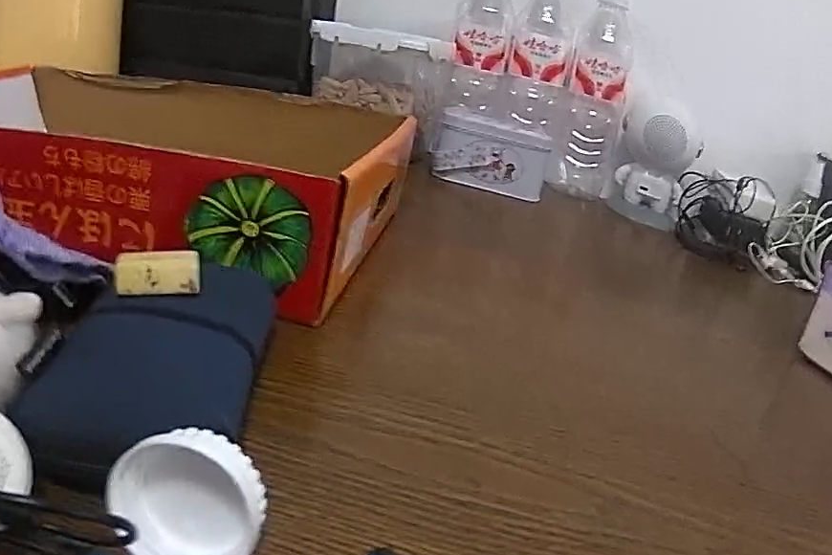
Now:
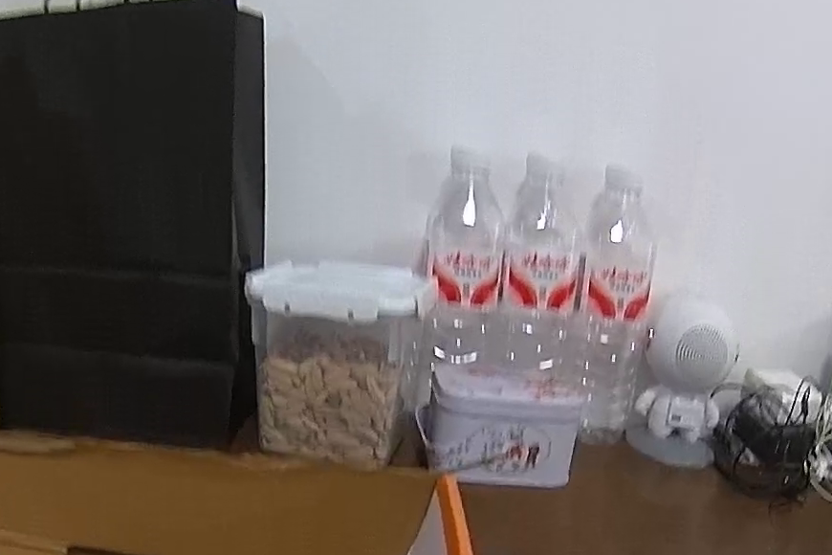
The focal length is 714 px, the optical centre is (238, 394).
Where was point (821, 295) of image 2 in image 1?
[792, 129]
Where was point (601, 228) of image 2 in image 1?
[593, 31]
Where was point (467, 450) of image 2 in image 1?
[458, 157]
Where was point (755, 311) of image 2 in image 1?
[729, 127]
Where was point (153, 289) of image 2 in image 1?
[244, 25]
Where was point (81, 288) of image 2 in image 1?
[193, 22]
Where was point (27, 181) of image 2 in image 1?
out of view
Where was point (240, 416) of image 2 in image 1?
hidden
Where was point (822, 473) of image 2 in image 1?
[769, 263]
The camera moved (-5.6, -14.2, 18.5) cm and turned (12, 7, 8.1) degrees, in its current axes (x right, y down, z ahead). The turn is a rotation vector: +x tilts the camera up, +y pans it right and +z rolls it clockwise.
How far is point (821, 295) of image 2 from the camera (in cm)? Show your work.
Match in image 1: (792, 129)
Lens distortion: too large to triangulate
Depth by eye ≈ 49.0 cm
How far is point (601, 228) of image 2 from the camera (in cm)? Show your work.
Match in image 1: (593, 31)
Lens distortion: too large to triangulate
Depth by eye ≈ 50.2 cm
